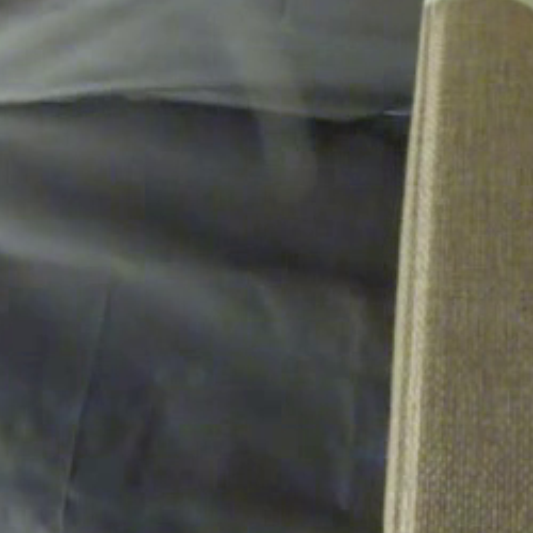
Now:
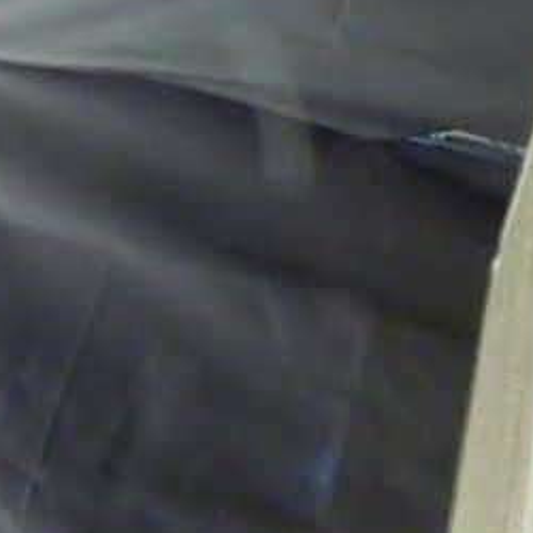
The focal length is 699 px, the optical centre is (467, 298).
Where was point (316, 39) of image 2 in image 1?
[273, 31]
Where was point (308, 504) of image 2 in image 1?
[328, 488]
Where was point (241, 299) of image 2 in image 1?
[240, 296]
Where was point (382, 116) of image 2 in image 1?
[354, 95]
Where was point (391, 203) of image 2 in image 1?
[374, 182]
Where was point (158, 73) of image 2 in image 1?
[131, 90]
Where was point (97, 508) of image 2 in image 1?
[130, 516]
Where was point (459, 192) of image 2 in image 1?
hidden
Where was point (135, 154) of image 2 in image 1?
[120, 171]
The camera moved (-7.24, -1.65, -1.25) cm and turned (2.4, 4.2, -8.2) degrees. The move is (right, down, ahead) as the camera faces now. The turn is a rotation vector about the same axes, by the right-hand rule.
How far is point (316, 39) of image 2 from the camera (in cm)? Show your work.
In image 1: (273, 31)
Lens distortion: too large to triangulate
Depth ~ 94.0 cm
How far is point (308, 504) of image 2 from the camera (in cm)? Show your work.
In image 1: (328, 488)
Lens distortion: too large to triangulate
Depth ~ 81.7 cm
